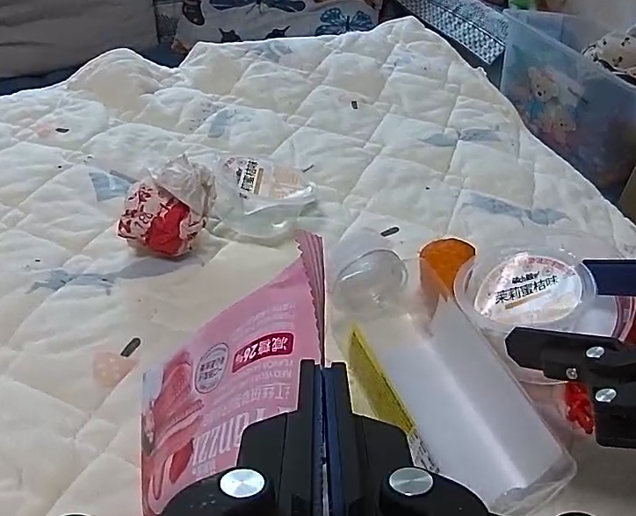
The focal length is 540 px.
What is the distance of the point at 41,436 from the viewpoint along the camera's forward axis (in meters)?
0.22

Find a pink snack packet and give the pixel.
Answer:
(228,383)

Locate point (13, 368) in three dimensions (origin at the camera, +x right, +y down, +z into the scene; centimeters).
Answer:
(-15.9, 5.9, 24.8)

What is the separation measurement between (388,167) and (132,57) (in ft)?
0.94

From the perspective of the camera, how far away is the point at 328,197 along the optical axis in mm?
380

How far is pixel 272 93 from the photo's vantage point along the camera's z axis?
488 mm

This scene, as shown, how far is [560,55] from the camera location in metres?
0.99

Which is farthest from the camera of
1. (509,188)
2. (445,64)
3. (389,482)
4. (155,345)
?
(445,64)

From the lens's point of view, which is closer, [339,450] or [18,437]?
[339,450]

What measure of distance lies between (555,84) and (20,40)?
4.348 feet

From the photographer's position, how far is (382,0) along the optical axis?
154.9 centimetres

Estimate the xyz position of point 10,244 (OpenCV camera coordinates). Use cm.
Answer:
(-20.0, -0.8, 31.2)

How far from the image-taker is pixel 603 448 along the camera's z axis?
241mm

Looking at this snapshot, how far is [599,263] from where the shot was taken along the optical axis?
0.792 feet

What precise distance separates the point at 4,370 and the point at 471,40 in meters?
1.38

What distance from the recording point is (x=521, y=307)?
244 mm

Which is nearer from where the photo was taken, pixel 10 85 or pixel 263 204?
pixel 263 204

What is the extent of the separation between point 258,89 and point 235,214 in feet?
0.64
